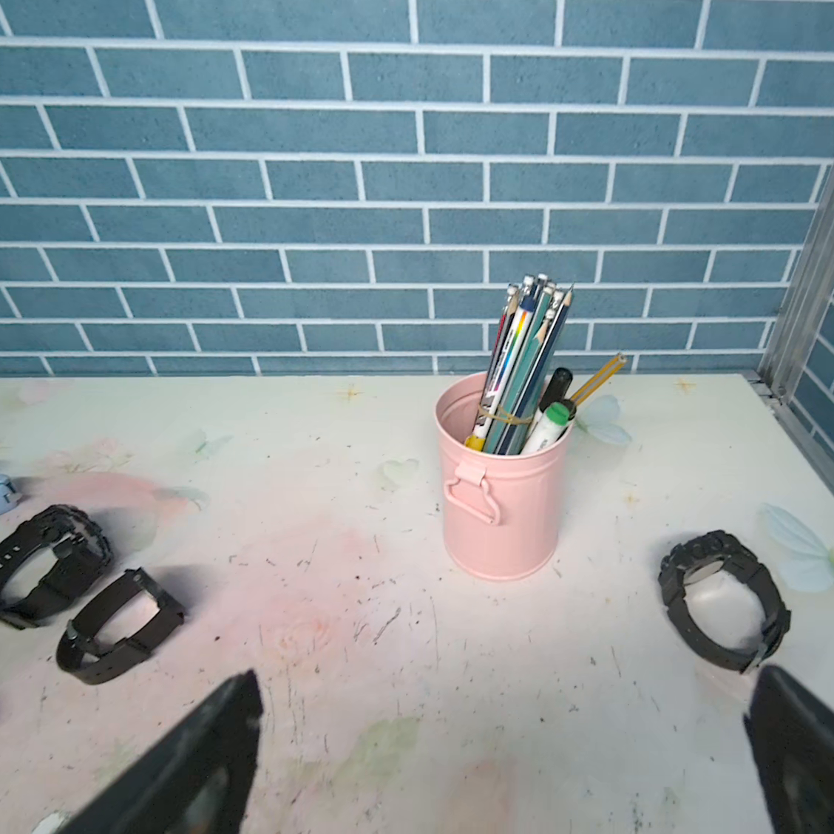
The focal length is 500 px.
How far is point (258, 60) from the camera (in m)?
0.444
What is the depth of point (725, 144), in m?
0.500
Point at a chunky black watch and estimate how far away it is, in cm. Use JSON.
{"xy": [713, 551], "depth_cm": 34.5}
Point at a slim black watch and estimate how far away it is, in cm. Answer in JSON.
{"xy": [62, 530], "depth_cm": 34.5}
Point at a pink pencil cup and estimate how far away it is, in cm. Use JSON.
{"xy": [500, 490], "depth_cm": 32.5}
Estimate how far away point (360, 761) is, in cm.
28.3
